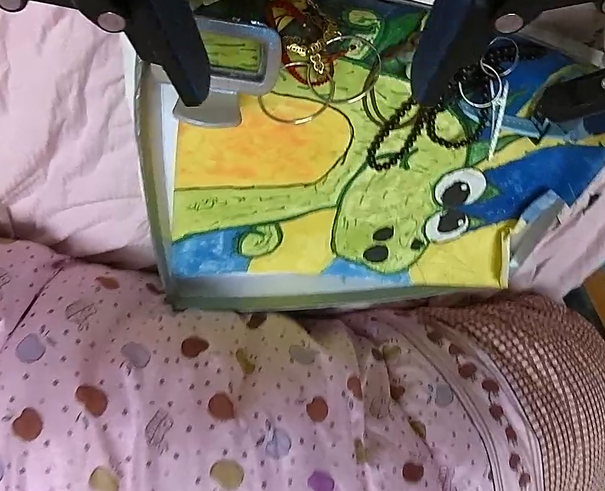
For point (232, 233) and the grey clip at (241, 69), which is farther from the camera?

point (232, 233)

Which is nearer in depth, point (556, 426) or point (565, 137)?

point (565, 137)

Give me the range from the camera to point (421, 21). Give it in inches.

about 7.3 inches

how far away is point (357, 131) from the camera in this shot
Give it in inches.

about 9.6 inches

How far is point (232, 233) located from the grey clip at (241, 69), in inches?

about 5.6 inches

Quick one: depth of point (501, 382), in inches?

about 12.6 inches

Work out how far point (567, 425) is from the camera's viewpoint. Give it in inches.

about 11.7 inches

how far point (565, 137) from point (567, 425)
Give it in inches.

about 11.3 inches

